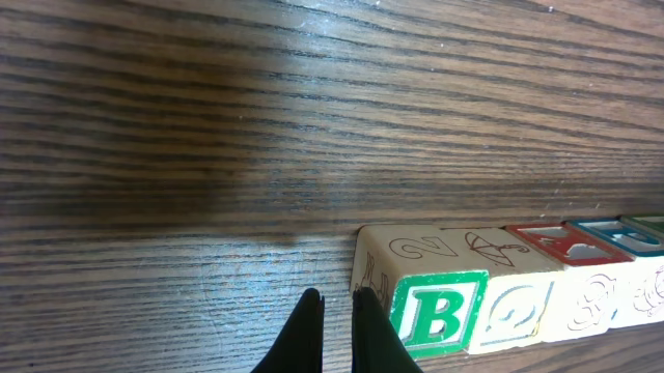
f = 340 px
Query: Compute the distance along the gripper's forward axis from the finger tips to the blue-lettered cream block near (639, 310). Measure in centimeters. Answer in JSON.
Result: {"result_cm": 2.0}
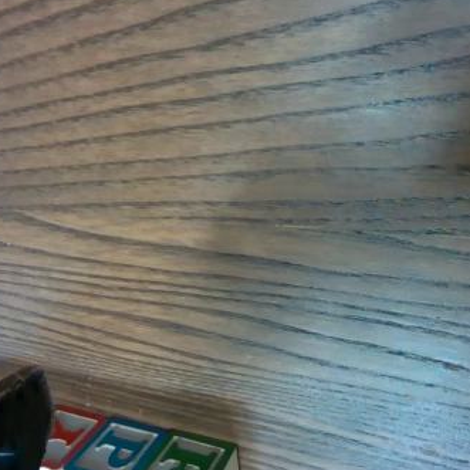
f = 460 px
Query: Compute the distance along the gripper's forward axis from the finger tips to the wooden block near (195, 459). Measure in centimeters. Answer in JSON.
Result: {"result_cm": 4.5}
